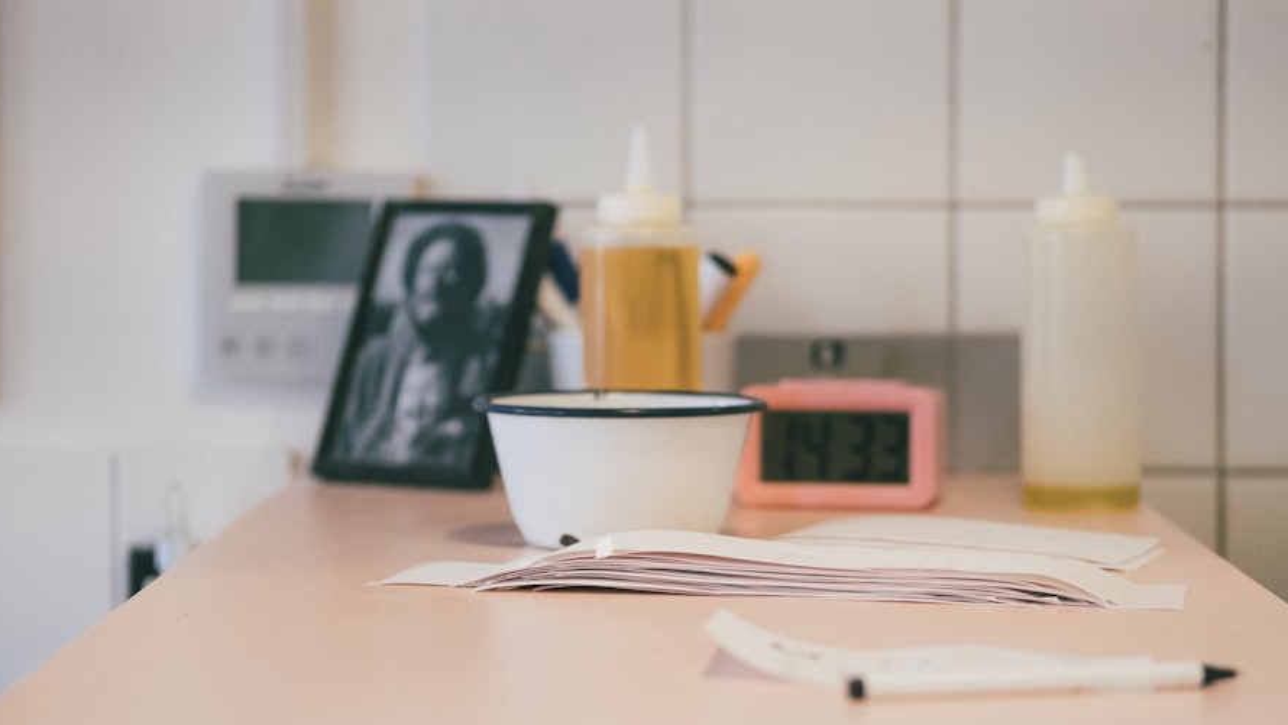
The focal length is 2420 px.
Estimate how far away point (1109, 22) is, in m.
1.482
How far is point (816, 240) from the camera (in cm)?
149.8
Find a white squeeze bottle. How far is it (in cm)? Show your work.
Pixel: (1080, 355)
Opposite edges: (1080, 158), (1083, 508)
Apparent size = sqrt((1083 - 1080)**2 + (508 - 158)**2) = 350 px
Real size ~ 18.8 cm
Distance = focal length * real size / apparent size = 2420 * 18.8 / 350 = 130.0 cm
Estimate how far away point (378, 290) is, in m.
1.442
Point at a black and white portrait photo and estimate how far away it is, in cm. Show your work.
Pixel: (433, 340)
Opposite edges: (378, 479), (488, 204)
Apparent size = sqrt((488 - 378)**2 + (479 - 204)**2) = 296 px
Real size ~ 17.3 cm
Distance = focal length * real size / apparent size = 2420 * 17.3 / 296 = 141.4 cm
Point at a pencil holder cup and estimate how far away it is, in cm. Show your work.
Pixel: (575, 361)
Opposite edges: (549, 358), (734, 362)
Apparent size = sqrt((734 - 549)**2 + (362 - 358)**2) = 185 px
Real size ~ 10.7 cm
Distance = focal length * real size / apparent size = 2420 * 10.7 / 185 = 140.0 cm
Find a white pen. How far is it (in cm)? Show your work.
Pixel: (1038, 677)
Opposite edges: (850, 686), (1235, 672)
Apparent size = sqrt((1235 - 850)**2 + (686 - 672)**2) = 385 px
Real size ~ 14.6 cm
Distance = focal length * real size / apparent size = 2420 * 14.6 / 385 = 91.8 cm
